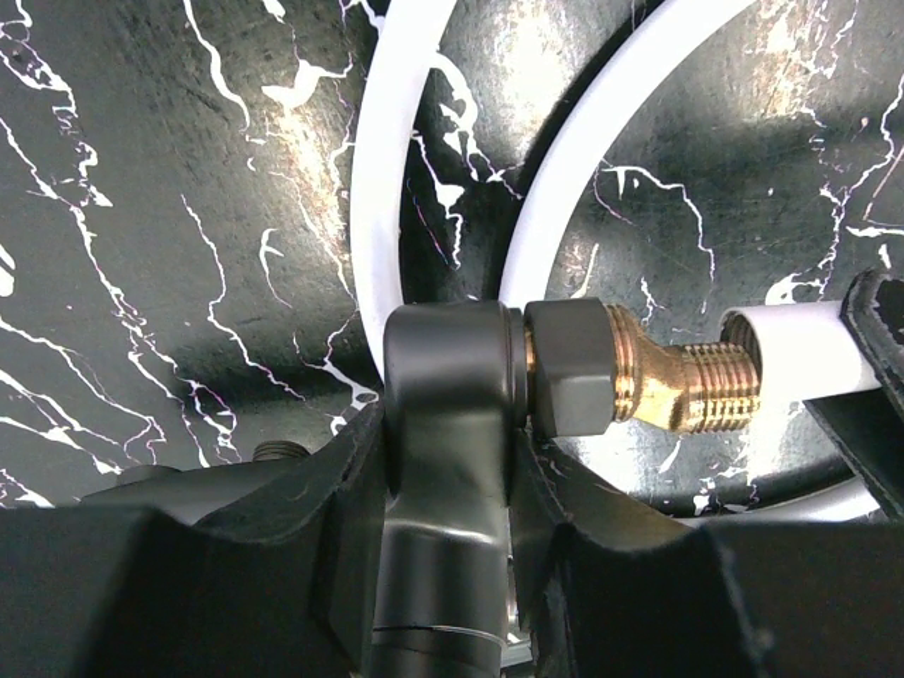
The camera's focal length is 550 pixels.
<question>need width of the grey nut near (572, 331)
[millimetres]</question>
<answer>15 millimetres or so.</answer>
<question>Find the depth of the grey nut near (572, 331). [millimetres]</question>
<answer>I'd estimate 106 millimetres.</answer>
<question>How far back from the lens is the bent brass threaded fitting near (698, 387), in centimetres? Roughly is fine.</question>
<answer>Looks like 11 centimetres.</answer>
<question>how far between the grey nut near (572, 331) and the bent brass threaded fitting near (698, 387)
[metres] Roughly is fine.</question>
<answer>It comes to 0.03 metres.</answer>
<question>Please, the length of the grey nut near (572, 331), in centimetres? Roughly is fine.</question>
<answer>Approximately 3 centimetres.</answer>
